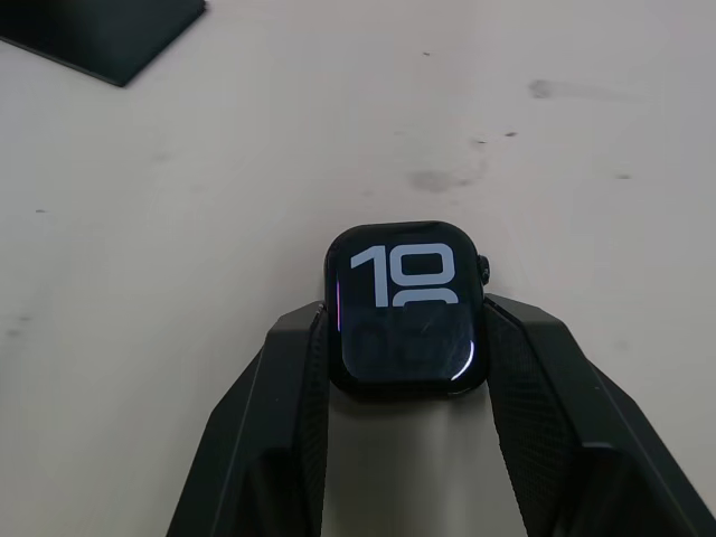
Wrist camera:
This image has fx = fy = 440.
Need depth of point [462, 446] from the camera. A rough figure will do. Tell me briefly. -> Its depth is about 10 cm.
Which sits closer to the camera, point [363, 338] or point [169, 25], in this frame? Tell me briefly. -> Point [363, 338] is nearer the lens.
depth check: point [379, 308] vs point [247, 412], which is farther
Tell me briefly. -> Point [379, 308] is the more distant one.
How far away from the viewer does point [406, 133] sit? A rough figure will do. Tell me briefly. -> The depth is 14 cm.
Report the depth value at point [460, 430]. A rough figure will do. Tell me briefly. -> Somewhere near 10 cm.
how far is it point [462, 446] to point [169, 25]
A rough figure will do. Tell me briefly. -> Around 19 cm.
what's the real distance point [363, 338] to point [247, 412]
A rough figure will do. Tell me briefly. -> My estimate is 3 cm.
